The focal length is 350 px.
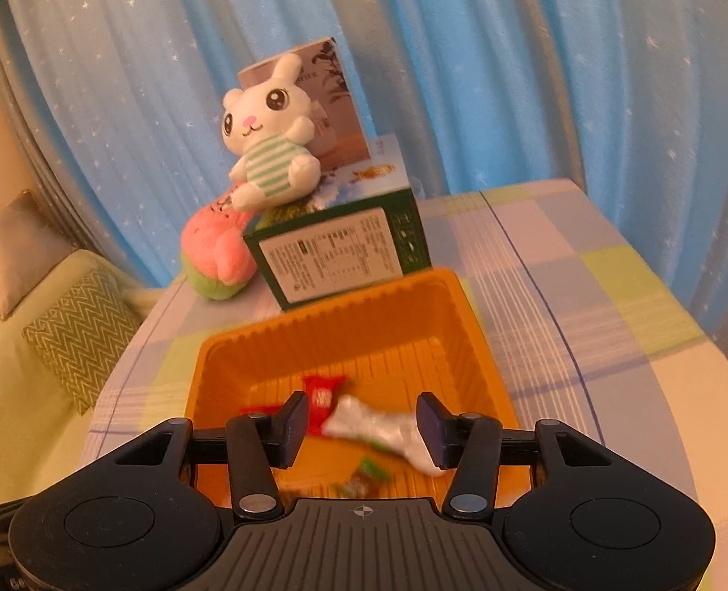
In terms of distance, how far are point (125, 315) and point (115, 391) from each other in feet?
2.57

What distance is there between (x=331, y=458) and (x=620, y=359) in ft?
0.93

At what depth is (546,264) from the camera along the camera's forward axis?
15.60 inches

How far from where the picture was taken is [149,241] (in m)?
1.14

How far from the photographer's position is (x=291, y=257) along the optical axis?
0.42 m

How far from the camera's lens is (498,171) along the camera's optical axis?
656mm

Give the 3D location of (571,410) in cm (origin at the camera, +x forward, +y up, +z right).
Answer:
(25.6, -9.5, 17.6)

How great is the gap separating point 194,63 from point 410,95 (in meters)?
0.49

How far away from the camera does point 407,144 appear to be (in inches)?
22.89

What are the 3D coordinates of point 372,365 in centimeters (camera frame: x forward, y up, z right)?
(35.6, -7.0, 0.9)

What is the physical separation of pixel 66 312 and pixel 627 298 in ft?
4.62

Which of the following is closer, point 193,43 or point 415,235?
point 415,235

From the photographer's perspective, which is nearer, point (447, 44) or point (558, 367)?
point (558, 367)

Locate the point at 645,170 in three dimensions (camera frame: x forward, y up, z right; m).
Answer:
(0.505, 0.251, 0.542)

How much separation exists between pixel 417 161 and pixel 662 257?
56.1cm

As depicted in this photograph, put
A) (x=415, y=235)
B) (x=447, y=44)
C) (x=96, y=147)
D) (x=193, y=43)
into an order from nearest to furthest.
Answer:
1. (x=415, y=235)
2. (x=447, y=44)
3. (x=193, y=43)
4. (x=96, y=147)

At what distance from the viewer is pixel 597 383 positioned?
0.26 m

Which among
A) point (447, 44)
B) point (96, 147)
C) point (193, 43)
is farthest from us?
point (96, 147)

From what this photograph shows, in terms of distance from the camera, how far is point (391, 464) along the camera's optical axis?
27.0cm

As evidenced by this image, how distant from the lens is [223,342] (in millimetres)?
356

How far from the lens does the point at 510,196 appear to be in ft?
1.78

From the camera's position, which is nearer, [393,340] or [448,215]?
[393,340]

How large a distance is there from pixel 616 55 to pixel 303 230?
61.8cm
